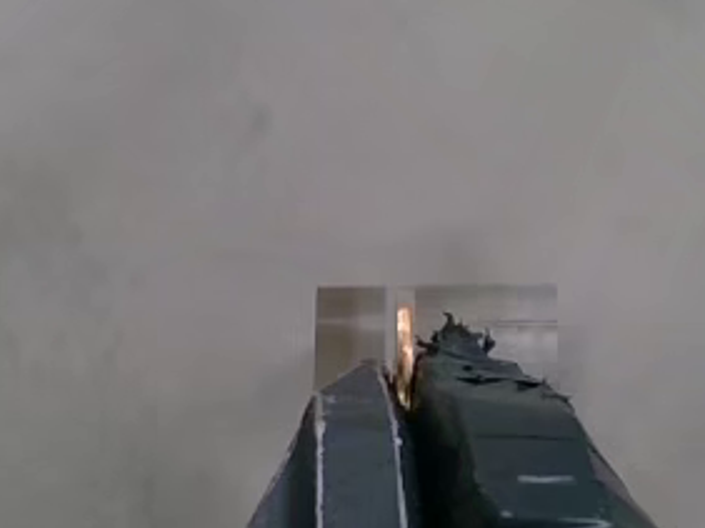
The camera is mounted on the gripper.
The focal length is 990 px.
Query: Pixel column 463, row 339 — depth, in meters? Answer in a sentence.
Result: The z-distance from the camera to pixel column 463, row 339 is 0.098 meters.
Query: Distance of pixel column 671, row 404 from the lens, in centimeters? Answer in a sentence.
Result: Seen from the camera, pixel column 671, row 404 lies at a depth of 13.6 centimeters.
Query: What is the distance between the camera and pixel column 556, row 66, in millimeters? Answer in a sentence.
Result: The distance between the lens and pixel column 556, row 66 is 168 millimeters.
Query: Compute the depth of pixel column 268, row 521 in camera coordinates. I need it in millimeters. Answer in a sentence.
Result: Pixel column 268, row 521 appears at a camera distance of 69 millimeters.
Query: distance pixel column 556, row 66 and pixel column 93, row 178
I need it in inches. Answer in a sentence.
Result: Pixel column 556, row 66 and pixel column 93, row 178 are 3.1 inches apart.
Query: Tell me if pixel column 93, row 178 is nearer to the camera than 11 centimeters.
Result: no
